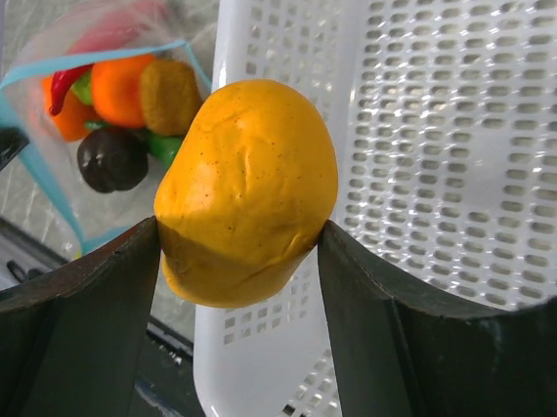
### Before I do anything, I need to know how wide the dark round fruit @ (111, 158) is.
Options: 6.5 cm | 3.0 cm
6.5 cm

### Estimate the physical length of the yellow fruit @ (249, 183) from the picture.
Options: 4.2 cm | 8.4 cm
8.4 cm

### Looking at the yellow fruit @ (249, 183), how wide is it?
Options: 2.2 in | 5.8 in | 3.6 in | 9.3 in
2.2 in

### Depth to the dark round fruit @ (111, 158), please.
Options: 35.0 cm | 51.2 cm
35.0 cm

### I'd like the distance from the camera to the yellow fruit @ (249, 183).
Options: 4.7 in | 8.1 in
4.7 in

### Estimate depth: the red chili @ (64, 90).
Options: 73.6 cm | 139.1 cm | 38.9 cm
38.9 cm

